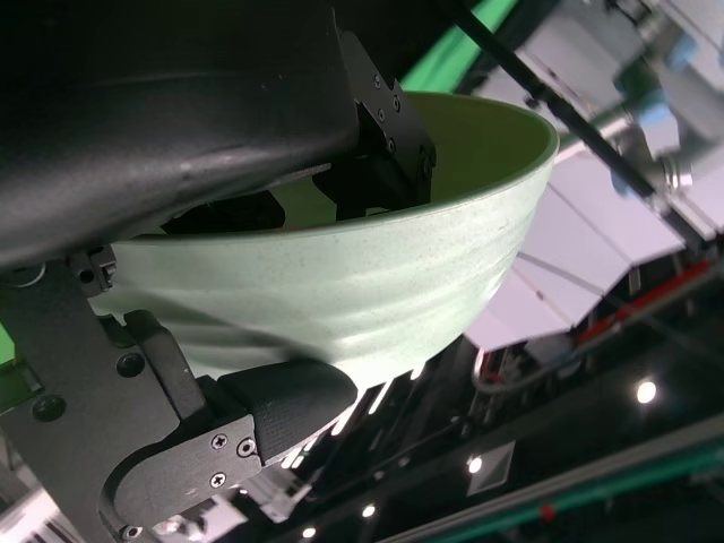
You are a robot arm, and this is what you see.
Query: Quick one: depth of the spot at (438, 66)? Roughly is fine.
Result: It's 0.8 meters away.
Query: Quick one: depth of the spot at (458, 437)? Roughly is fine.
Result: It's 3.9 meters away.
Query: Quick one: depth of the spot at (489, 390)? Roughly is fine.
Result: It's 4.0 meters away.
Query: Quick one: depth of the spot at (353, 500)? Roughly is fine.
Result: It's 4.6 meters away.
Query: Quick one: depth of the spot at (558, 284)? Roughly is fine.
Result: It's 1.7 meters away.
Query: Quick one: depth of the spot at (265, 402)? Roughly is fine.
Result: It's 0.1 meters away.
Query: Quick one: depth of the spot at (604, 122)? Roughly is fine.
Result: The camera is 1.2 meters from the spot at (604, 122).
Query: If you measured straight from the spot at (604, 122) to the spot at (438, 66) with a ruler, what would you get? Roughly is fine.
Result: Around 0.6 meters, point to point.
